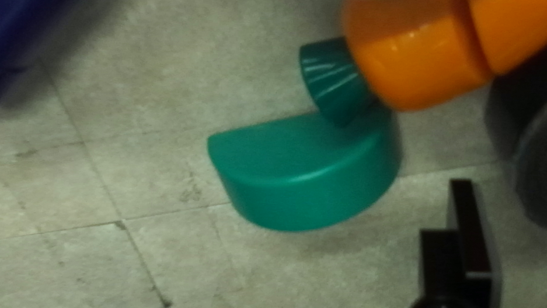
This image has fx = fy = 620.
* **proximity winner the surface at (x=383, y=186) vs the surface at (x=417, y=67):** surface at (x=417, y=67)
* **the surface at (x=418, y=25) z-depth (cm):** 12.3
* **the surface at (x=138, y=253) z-depth (cm):** 20.8
* **direct distance the surface at (x=418, y=25)–the surface at (x=417, y=67) (cm):** 0.9
* **the surface at (x=60, y=6) depth (cm):** 13.8
* **farther one between the surface at (x=518, y=87) and the surface at (x=412, y=278):** surface at (x=412, y=278)
* **Euclidean distance the surface at (x=138, y=253) to the surface at (x=383, y=186) (cm):** 8.7
